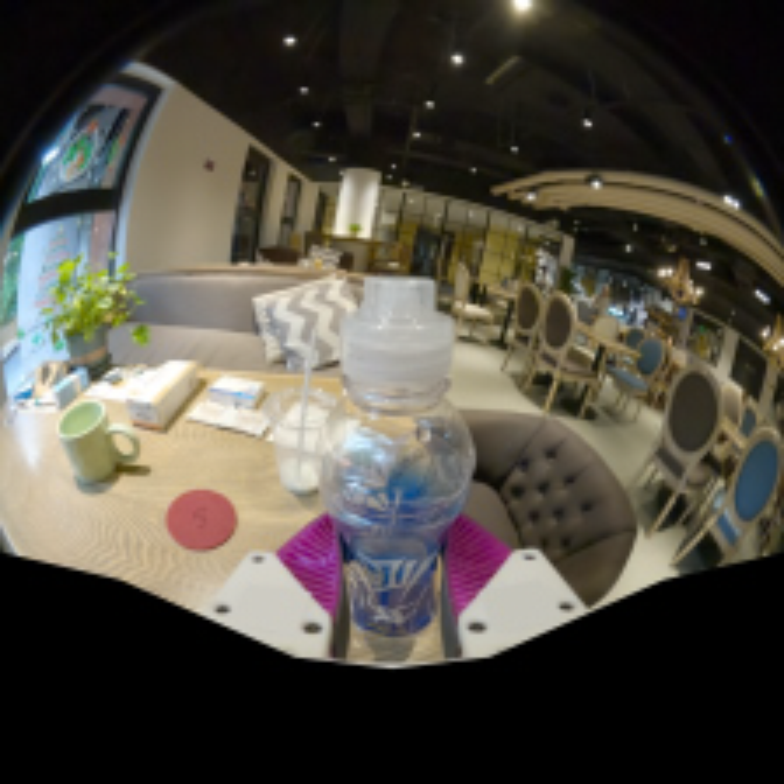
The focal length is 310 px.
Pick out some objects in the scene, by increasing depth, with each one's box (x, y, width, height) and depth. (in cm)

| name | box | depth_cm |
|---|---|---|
| red round coaster | [168, 490, 70, 60] | 27.0 |
| clear cup with straw | [266, 340, 70, 154] | 31.5 |
| white tissue box | [126, 360, 74, 70] | 36.1 |
| white tissue box | [206, 374, 56, 36] | 49.0 |
| brown tufted armchair | [462, 410, 175, 196] | 68.8 |
| chevron pillow | [266, 280, 91, 88] | 124.6 |
| chevron pillow | [252, 276, 84, 88] | 130.5 |
| gray sofa | [108, 266, 218, 105] | 136.8 |
| gray round-back chair | [522, 290, 76, 126] | 228.6 |
| gray round-back chair | [500, 284, 46, 87] | 264.8 |
| green potted plant | [556, 266, 22, 32] | 551.4 |

